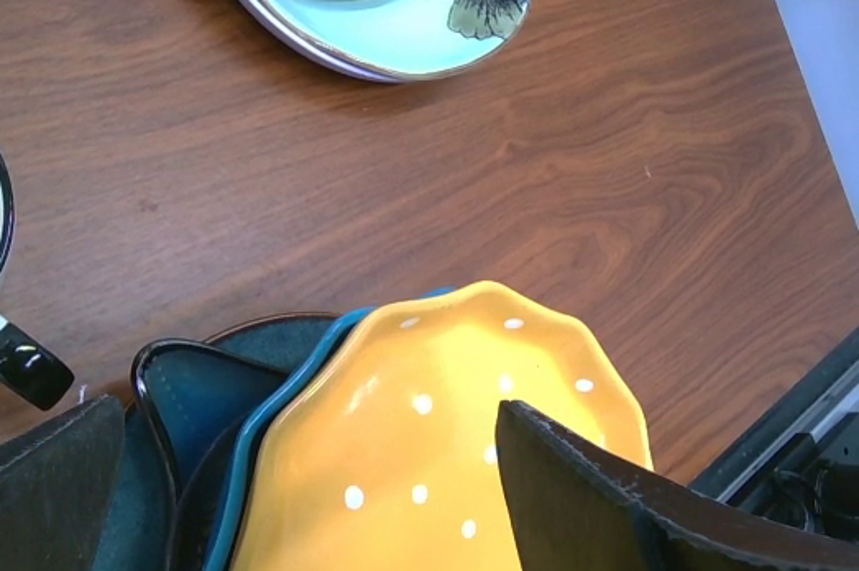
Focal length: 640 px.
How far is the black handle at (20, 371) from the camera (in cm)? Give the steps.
Actual size: about 1.4 cm
Edge pixels: (10, 385), (40, 347)
Size in pixels = sqrt((40 - 10)^2 + (385 - 347)^2) = 48 px
Depth = focal length * actual size / size in pixels = 640 * 1.4 / 48 = 18.7 cm
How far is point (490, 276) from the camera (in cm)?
37.3
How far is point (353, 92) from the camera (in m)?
0.347
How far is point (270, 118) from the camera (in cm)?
32.0
